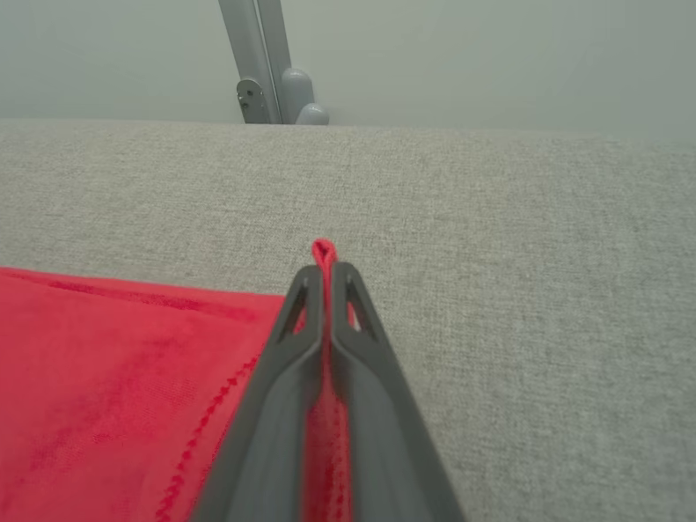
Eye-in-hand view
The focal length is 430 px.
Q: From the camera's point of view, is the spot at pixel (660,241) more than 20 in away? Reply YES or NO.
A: NO.
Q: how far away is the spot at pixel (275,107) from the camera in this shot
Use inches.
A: 22.6 in.
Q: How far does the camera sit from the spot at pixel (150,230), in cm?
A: 19.5 cm.
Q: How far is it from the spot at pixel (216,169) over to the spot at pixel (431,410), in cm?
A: 16.3 cm.
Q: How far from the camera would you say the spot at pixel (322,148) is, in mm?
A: 238 mm.
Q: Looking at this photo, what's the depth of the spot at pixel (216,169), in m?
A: 0.228 m.
